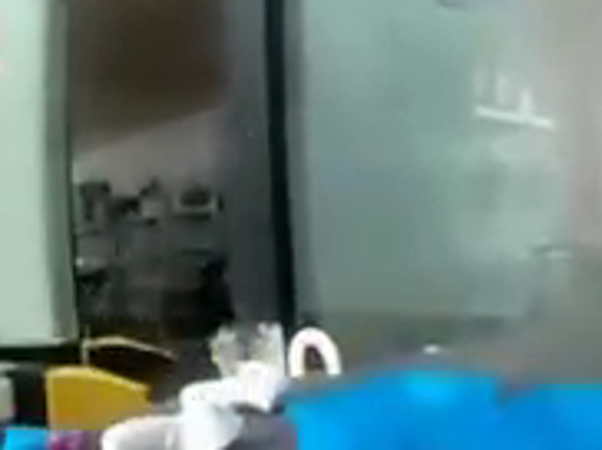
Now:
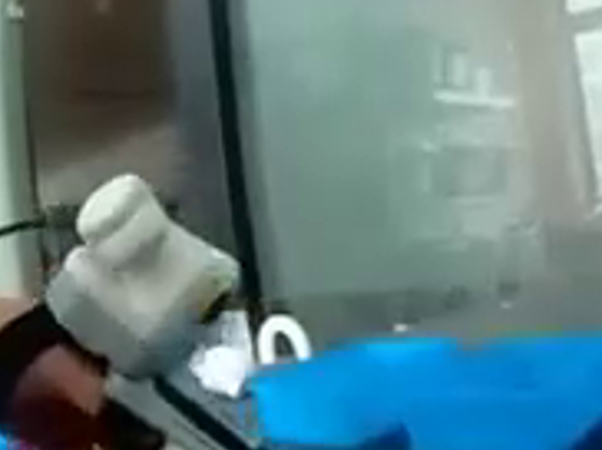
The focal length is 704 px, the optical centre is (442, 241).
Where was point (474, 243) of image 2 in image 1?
[506, 263]
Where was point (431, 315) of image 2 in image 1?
[463, 339]
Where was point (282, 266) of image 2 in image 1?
[318, 277]
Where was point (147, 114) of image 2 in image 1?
[191, 105]
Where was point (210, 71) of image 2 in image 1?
[259, 73]
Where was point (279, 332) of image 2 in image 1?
[310, 345]
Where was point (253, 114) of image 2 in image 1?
[299, 120]
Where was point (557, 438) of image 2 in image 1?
out of view
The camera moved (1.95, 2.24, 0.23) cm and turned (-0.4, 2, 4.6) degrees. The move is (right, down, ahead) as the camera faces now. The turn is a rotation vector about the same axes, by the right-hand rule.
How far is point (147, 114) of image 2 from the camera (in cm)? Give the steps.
Match in image 1: (191, 105)
Lens distortion: too large to triangulate
Depth by eye ≈ 132.9 cm
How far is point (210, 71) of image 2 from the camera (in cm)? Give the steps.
Match in image 1: (259, 73)
Lens distortion: too large to triangulate
Depth by eye ≈ 101.8 cm
